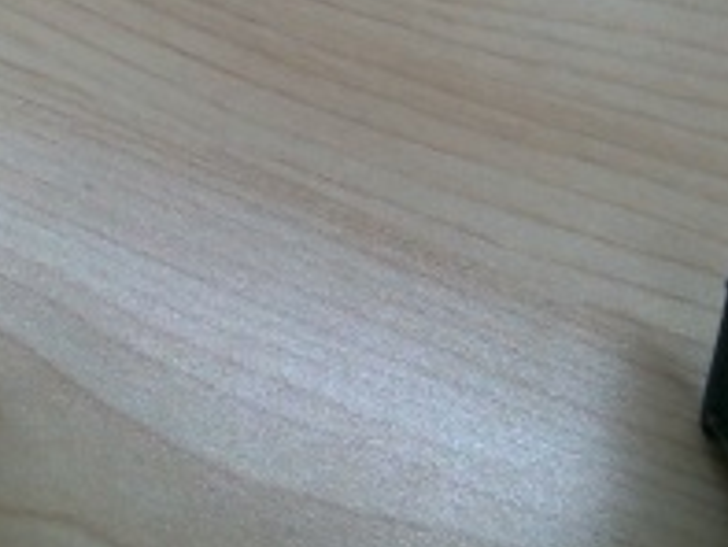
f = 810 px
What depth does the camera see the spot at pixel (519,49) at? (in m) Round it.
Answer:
0.12 m.
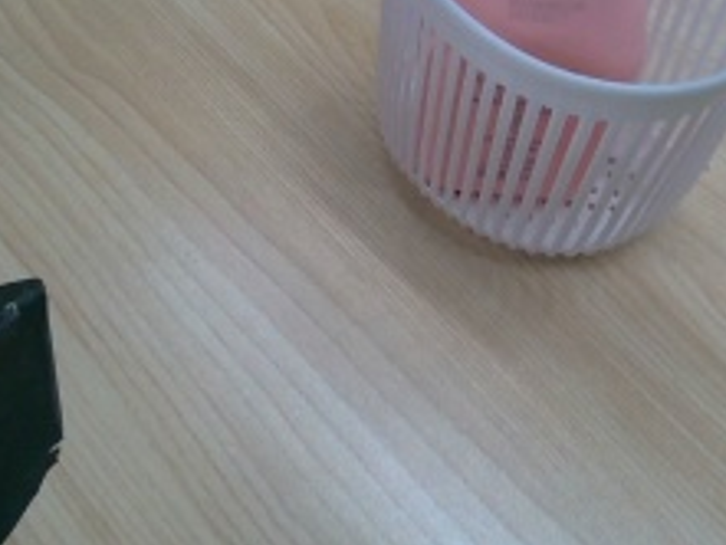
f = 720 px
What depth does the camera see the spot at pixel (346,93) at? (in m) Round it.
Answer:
0.31 m.
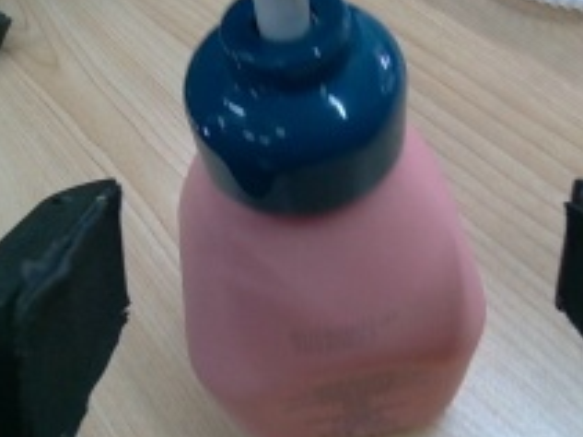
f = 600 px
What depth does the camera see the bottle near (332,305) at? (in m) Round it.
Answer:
0.11 m.
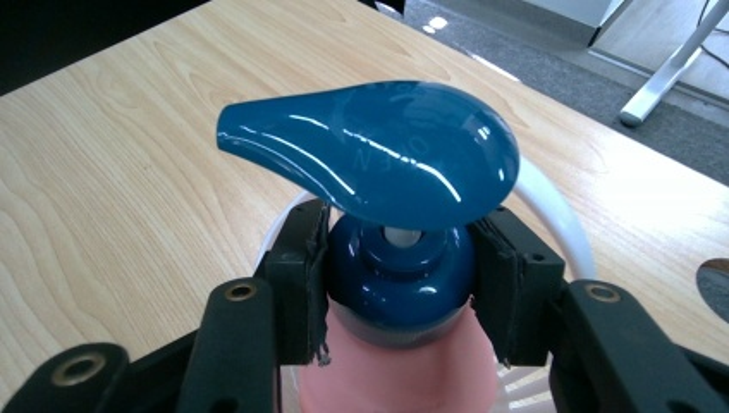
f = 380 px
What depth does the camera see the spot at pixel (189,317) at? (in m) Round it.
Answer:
0.23 m.
